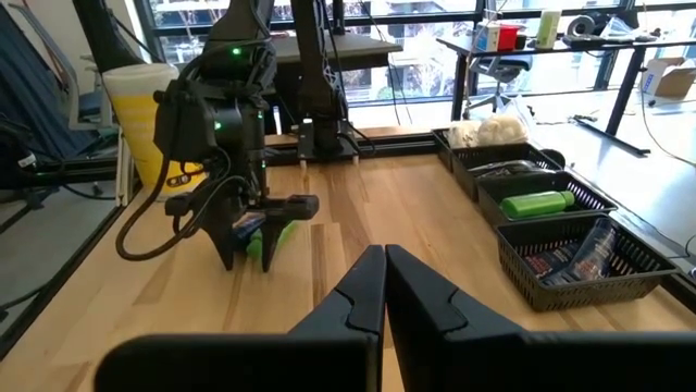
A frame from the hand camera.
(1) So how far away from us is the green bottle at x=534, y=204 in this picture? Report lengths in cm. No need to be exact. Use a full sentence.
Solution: From the viewpoint of this photo, the green bottle at x=534, y=204 is 49 cm away.
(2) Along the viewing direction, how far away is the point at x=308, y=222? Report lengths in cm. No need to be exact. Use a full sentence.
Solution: From the viewpoint of this photo, the point at x=308, y=222 is 55 cm away.
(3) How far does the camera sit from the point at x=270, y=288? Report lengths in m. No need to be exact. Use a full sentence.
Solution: The depth of the point at x=270, y=288 is 0.43 m.
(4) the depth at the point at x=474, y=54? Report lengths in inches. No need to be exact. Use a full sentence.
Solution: From where the picture was taken, the point at x=474, y=54 is about 86 in away.
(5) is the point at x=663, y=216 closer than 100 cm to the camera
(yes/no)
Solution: no
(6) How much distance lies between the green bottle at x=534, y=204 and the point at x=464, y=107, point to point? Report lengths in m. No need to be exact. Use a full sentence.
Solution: From the green bottle at x=534, y=204 to the point at x=464, y=107 it is 2.79 m.
